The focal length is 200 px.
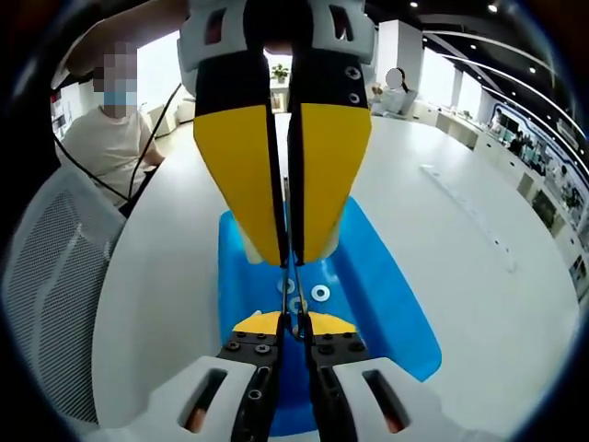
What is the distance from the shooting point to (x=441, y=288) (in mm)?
160

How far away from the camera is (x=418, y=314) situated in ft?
0.32

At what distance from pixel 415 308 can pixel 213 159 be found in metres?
0.13

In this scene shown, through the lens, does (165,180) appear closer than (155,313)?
No

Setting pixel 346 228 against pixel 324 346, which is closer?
pixel 324 346

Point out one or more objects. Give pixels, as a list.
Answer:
- tweezers (286, 203)

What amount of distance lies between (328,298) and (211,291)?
0.350 feet

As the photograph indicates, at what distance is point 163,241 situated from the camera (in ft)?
0.66

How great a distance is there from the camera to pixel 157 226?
221 millimetres

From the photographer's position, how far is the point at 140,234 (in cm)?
20.9

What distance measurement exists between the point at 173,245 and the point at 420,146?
0.62 m

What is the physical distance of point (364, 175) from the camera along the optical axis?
31.1cm

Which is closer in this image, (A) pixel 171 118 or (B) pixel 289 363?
(B) pixel 289 363

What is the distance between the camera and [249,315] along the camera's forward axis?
146 millimetres

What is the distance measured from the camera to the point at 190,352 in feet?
0.39

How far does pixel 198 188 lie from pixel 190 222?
0.08 m

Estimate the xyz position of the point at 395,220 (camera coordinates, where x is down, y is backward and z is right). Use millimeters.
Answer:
(-6, -233, 129)

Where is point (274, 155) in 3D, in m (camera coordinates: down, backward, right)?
(-0.019, -0.050, -0.006)
